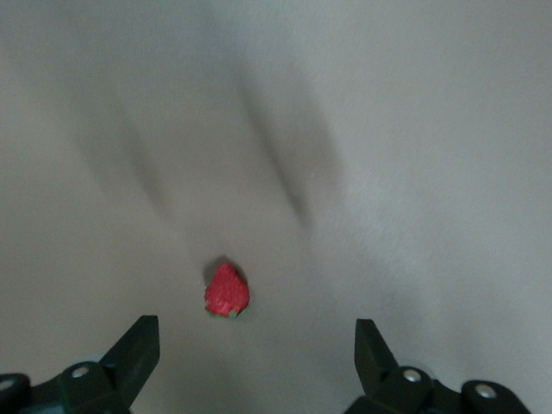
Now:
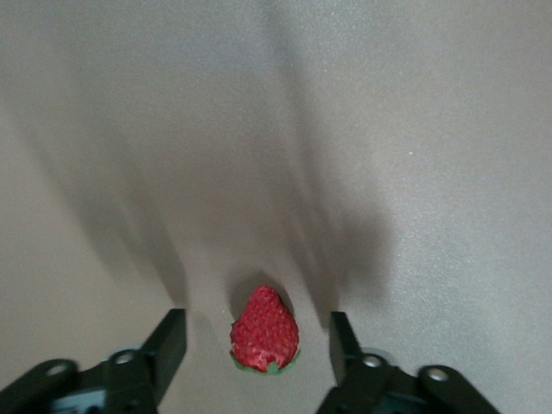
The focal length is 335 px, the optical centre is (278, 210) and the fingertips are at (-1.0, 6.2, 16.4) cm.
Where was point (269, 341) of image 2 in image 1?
[229, 297]
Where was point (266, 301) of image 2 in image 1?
[226, 273]
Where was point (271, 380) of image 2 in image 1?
[232, 323]
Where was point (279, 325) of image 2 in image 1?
[236, 287]
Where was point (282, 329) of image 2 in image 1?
[237, 290]
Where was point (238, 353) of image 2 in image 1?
[210, 306]
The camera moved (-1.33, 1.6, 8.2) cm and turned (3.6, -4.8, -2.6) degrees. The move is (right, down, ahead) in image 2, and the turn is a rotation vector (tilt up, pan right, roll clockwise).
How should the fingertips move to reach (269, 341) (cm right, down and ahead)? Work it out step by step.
Match in image 1: (229, 297)
Lens distortion: small
Without the rotation = (229, 297) rotated by (-3.6, 4.8, 2.6) degrees = (252, 317)
Parallax in y = 317 - 341 = -24 px
Pixels from centre = 317 - 210 = 107 px
Depth = (focal length · move down - pixels from centre · move ahead) / parallax = (335 · 1.6 - 107 · 8.2) / (-24) = (536 - 877.4) / (-24) = -341.4 / (-24) = 14.2 cm
Right of the camera = (x - centre x) · depth / focal length = (269 - 278) · 14.2 / 335 = -0.4 cm
Down from the camera = (y - centre y) · depth / focal length = (341 - 210) · 14.2 / 335 = 5.6 cm
From the fingertips = (right, down, depth) - fingertips = (-0.4, 5.6, 14.2) - (-1.0, 6.2, 16.4) = (0.6, -0.6, -2.2) cm
Is that point where the fingertips would close? yes
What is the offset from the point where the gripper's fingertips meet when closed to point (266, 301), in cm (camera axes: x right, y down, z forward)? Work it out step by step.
Match in image 1: (226, 273)
Lens distortion: small
Without the rotation = (226, 273) rotated by (-3.6, 4.8, 2.6) degrees = (251, 293)
Parallax in x = 251 - 266 = -15 px
Pixels from centre = 251 - 278 = -27 px
Depth = (focal length · move right - pixels from centre · move ahead) / parallax = (335 · (-1.33) - (-27) · 8.2) / (-15) = (-445.55 - (-221.4)) / (-15) = -224.15 / (-15) = 14.9 cm
Right of the camera = (x - centre x) · depth / focal length = (266 - 278) · 14.9 / 335 = -0.5 cm
Down from the camera = (y - centre y) · depth / focal length = (301 - 210) · 14.9 / 335 = 4.0 cm
From the fingertips = (right, down, depth) - fingertips = (-0.5, 4.0, 14.9) - (-1.0, 6.2, 16.4) = (0.5, -2.2, -1.5) cm
Is that point where the fingertips would close? no
